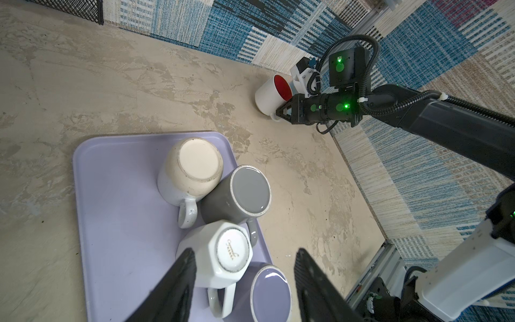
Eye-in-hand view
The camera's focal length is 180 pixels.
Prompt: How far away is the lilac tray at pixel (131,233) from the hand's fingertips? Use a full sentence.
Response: The lilac tray at pixel (131,233) sits 24 cm from the gripper's fingertips.

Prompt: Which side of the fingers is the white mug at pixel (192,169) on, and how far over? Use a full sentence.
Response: The horizontal offset in the image from the tool tip to the white mug at pixel (192,169) is 7 cm left.

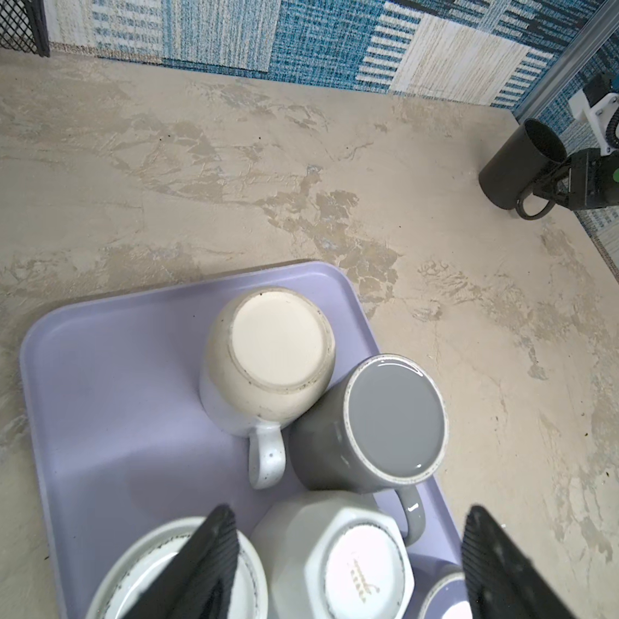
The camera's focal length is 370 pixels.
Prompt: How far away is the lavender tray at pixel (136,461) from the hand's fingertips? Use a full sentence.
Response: The lavender tray at pixel (136,461) sits 23 cm from the gripper's fingertips.

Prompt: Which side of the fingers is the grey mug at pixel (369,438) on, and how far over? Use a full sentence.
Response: The horizontal offset in the image from the tool tip to the grey mug at pixel (369,438) is 1 cm right.

